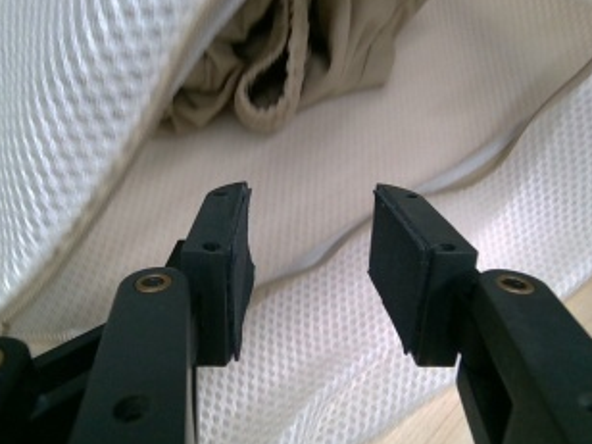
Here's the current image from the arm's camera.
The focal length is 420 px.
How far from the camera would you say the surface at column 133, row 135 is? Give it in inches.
4 inches.
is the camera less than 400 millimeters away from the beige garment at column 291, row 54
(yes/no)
Yes.
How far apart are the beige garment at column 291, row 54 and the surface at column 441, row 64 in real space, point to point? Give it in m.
0.11 meters.
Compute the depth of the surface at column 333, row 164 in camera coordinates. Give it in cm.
22 centimeters.
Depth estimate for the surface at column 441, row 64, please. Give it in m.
0.26 meters.
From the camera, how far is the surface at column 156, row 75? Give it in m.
0.11 meters.
